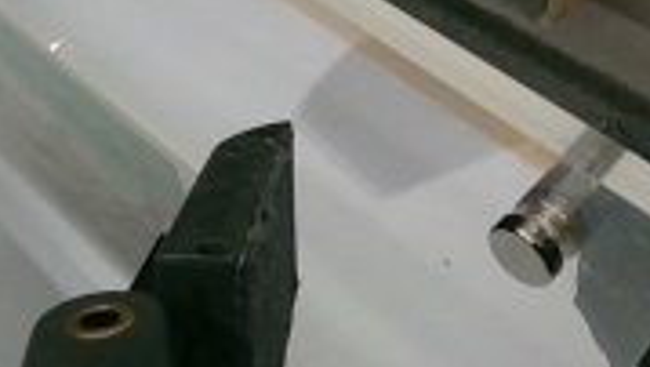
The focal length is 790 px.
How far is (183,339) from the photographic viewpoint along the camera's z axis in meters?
0.075

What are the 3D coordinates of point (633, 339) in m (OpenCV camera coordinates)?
(0.034, 0.017, 0.085)

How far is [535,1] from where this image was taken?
1533mm

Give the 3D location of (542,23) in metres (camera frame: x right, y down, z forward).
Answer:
(0.437, -0.320, 1.538)

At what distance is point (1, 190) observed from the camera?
1.230 ft

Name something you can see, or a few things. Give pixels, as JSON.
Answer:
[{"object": "metal standoff", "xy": [542, 227]}]

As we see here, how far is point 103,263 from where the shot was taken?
347 millimetres

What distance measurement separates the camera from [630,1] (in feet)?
5.276

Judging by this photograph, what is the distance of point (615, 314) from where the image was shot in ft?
0.278

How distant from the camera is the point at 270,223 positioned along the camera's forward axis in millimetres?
83

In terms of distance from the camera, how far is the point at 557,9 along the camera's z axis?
1.543 m
